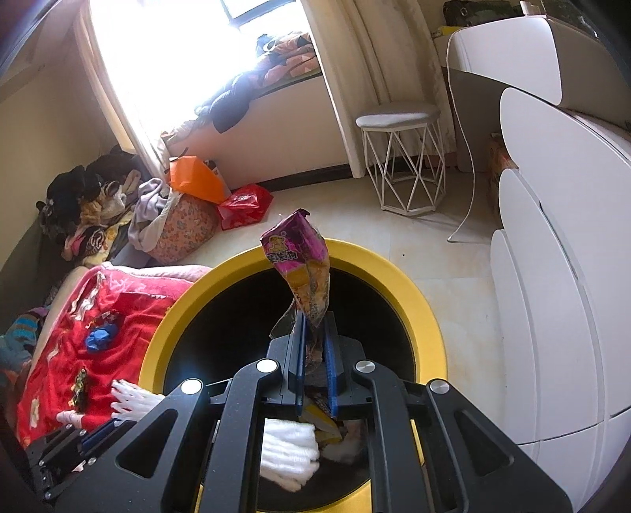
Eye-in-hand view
<question>The red bag near <248, 203>: how wide? Use m.</question>
<answer>0.4</answer>
<question>If I'm looking through this camera, how far away is the red bag near <248, 203>? Use m.</question>
<answer>1.4</answer>
<question>What distance separates the orange bag near <191, 177> from the camera? Use m.</question>
<answer>1.3</answer>
